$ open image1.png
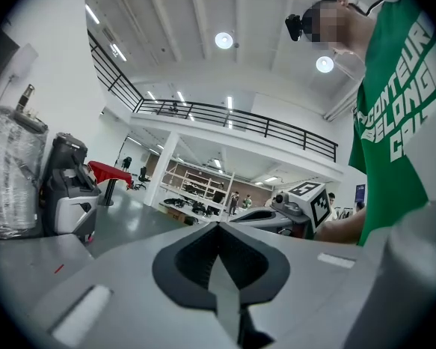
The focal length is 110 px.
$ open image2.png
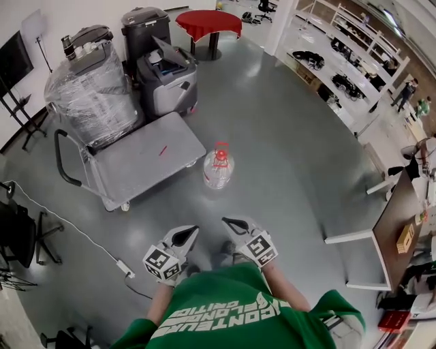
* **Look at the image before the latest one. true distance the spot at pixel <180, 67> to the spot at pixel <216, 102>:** 2.69 meters
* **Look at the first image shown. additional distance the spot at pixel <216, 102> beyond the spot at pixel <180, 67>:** 1.78 meters
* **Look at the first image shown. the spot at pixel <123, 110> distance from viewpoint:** 3.04 meters
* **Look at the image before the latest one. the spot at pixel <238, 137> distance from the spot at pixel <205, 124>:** 1.03 meters
